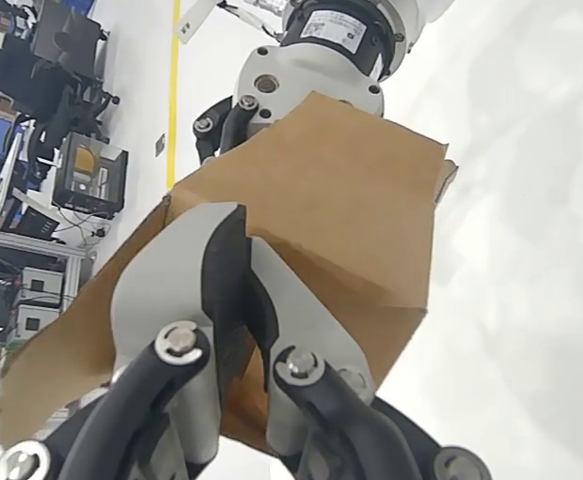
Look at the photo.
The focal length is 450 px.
The depth of the surface at (34, 115) exceeds that of the surface at (215, 232) by 353.9 centimetres.
The estimated distance from the surface at (498, 221) to the surface at (365, 298) is 29.6 centimetres.
Measured from the camera, the surface at (48, 118) is 368.1 centimetres away.
Weighing the surface at (52, 138) against the surface at (376, 17) for camera distance, the nearer is the surface at (376, 17).
The surface at (365, 298) sits 15.6 centimetres from the camera.
